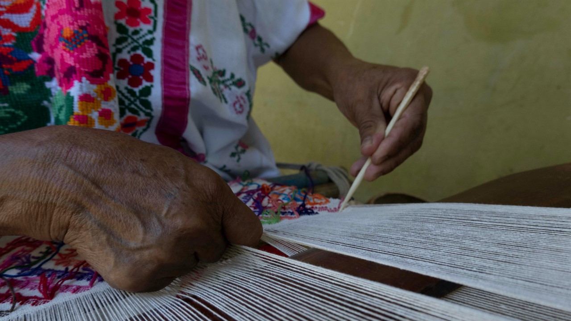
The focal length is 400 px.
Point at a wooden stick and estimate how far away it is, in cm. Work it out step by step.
Location: (388, 130)
Endpoints: (339, 210), (427, 67)
Size in the image = √((427 − 339)² + (210 − 67)²) = 168 px
Actual size ≈ 15.5 cm
Depth = focal length × actual size ÷ size in the image = 400 × 15.5 ÷ 168 = 36.9 cm
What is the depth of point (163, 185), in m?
0.227
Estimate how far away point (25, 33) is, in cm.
29.6
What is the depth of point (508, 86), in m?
0.485
